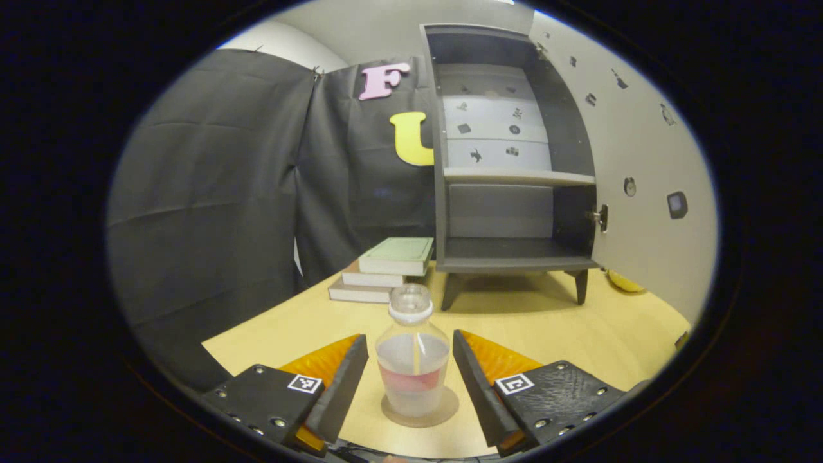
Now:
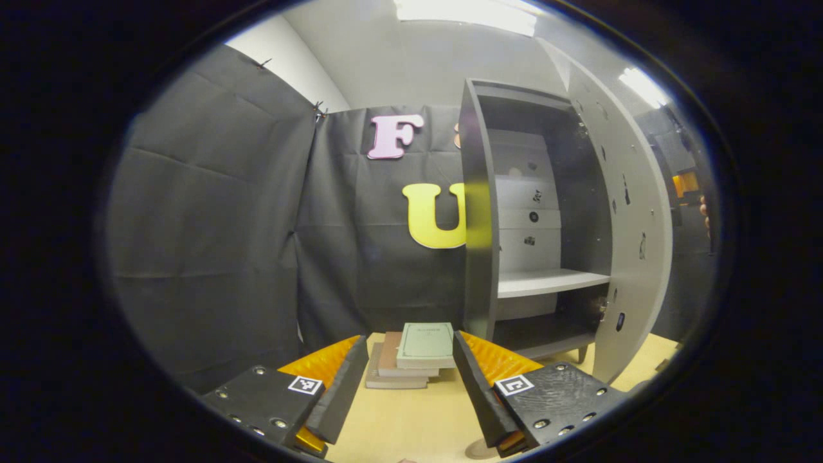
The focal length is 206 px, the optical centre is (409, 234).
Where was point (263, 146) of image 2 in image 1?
[265, 103]
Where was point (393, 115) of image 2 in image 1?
[382, 65]
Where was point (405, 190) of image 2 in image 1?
[392, 119]
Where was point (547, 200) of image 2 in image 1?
[529, 116]
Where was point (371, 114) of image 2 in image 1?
[362, 67]
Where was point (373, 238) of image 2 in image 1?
[364, 162]
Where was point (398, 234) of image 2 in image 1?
[386, 155]
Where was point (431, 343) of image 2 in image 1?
[404, 249]
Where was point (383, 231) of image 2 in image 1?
[373, 154]
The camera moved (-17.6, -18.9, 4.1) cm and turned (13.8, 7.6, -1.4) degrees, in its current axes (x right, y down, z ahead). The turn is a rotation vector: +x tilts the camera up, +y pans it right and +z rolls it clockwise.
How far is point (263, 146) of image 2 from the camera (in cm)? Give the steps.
In image 1: (265, 103)
Lens distortion: too large to triangulate
Depth ~ 67.9 cm
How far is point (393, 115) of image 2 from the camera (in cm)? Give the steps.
In image 1: (382, 65)
Lens distortion: too large to triangulate
Depth ~ 106.0 cm
